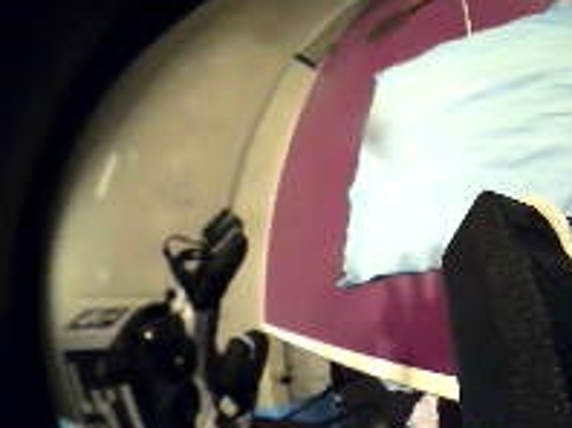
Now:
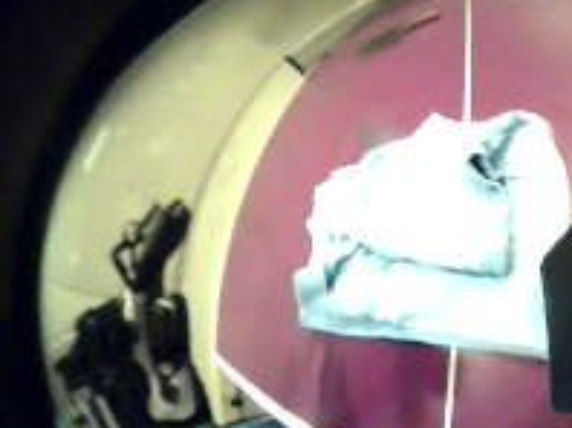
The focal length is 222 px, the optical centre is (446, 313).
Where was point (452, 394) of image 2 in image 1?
hidden
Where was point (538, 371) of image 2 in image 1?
hidden
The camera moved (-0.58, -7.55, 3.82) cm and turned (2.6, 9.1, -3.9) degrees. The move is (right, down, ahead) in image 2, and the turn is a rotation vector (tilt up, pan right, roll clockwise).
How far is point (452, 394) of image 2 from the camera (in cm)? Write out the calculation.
Match in image 1: hidden, so can't triangulate
Estimated depth ≈ 15.8 cm
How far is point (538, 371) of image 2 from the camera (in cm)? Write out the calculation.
Match in image 1: hidden, so can't triangulate
Estimated depth ≈ 14.2 cm
